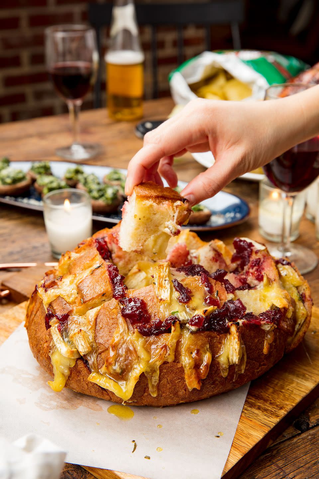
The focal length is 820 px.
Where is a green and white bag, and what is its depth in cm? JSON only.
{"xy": [238, 68], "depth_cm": 116.9}
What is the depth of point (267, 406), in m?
0.675
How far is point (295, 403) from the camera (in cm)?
67.5
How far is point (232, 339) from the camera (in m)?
0.660
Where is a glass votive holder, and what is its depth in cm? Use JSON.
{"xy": [67, 219], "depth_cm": 87.1}
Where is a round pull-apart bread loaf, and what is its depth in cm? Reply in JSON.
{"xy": [165, 319], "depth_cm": 65.7}
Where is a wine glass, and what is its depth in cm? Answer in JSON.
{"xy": [73, 77], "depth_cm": 112.1}
